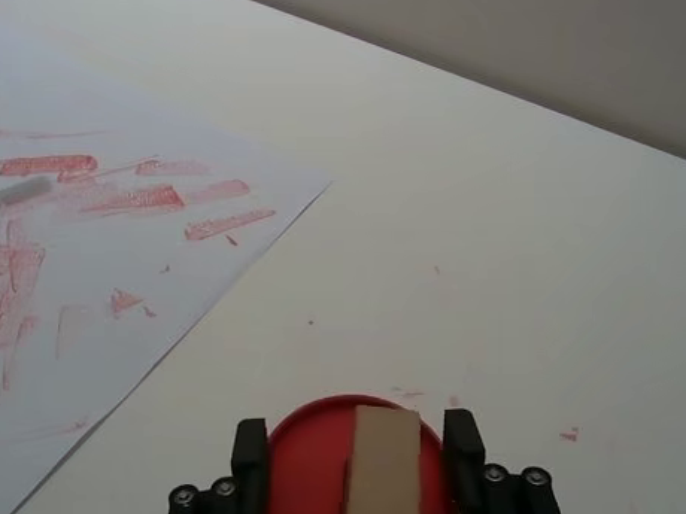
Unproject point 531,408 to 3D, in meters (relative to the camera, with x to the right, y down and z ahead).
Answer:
(0.073, 0.059, 0.224)

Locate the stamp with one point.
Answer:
(382,483)

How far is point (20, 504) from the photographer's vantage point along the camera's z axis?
0.577 ft

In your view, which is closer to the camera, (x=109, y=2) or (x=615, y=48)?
(x=615, y=48)

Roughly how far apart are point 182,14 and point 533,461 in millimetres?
359

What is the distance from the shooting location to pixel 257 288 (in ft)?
0.819

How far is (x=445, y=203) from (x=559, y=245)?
0.201 feet

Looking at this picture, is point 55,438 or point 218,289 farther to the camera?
point 218,289

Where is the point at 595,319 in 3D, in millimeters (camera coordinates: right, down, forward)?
(115, 28, 263)

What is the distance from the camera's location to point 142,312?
9.15 inches

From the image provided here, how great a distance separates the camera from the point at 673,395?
0.783 feet

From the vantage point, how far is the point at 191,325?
23.1 cm

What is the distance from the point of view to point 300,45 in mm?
398

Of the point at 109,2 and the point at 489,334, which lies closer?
the point at 489,334

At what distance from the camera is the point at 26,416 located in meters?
0.196

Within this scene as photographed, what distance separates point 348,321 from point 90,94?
0.667 feet

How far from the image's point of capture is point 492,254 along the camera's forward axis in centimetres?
28.3

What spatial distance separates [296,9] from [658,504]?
1.250 ft
